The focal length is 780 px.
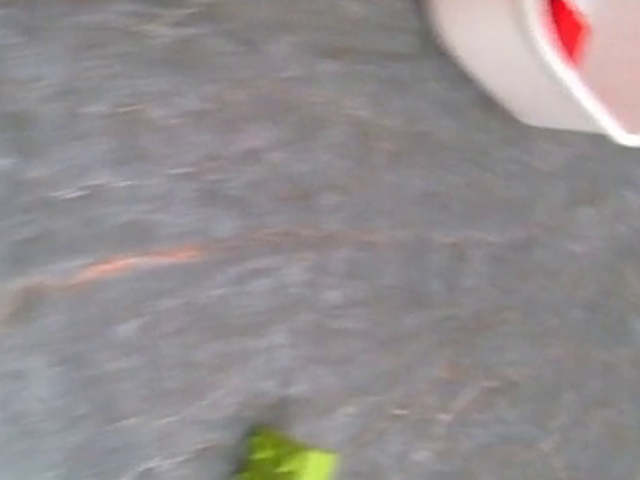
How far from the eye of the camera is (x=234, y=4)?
0.30 meters

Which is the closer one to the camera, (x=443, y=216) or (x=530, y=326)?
(x=443, y=216)

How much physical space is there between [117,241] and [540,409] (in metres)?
0.33

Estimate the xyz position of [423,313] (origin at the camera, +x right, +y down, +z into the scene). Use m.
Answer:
(0.052, 0.038, 0.415)

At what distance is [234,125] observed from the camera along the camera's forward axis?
310 mm

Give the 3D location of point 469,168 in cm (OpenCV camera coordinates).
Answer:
(7.7, -3.8, 42.8)

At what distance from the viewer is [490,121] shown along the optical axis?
0.44 meters

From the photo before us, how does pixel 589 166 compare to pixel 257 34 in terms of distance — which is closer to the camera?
pixel 257 34

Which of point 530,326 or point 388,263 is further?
point 530,326

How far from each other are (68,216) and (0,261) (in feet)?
0.09

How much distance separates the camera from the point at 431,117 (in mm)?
399

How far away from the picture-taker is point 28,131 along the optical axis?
0.25 meters

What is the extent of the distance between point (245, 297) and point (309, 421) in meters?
0.07

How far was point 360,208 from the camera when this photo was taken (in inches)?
14.58

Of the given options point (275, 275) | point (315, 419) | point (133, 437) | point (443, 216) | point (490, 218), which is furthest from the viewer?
point (490, 218)

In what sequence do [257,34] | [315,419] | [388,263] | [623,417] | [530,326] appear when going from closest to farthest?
[257,34]
[315,419]
[388,263]
[530,326]
[623,417]

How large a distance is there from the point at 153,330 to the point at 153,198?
5.1cm

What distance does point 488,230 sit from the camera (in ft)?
1.47

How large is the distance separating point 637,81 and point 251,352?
0.866ft

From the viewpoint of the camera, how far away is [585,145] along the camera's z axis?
0.51m

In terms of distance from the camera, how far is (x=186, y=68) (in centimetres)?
29.0

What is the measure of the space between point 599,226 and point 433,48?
21.1cm

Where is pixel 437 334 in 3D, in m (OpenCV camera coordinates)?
(0.061, 0.050, 0.425)
